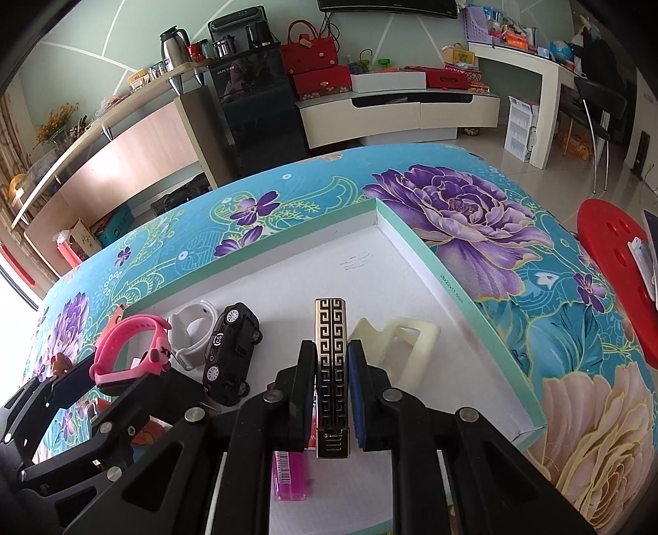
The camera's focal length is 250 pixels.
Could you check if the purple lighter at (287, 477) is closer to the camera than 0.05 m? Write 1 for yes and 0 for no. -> 0
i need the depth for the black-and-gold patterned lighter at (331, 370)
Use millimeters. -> About 108 mm from the camera.
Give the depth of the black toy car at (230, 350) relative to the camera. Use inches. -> Approximately 6.2 in.
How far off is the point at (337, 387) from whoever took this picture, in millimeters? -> It's roughly 103 mm from the lens.
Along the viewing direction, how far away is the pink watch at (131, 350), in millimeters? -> The camera is 197 mm from the pink watch at (131, 350).
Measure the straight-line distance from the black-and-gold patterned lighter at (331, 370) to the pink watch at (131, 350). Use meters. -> My estimate is 0.226 m.
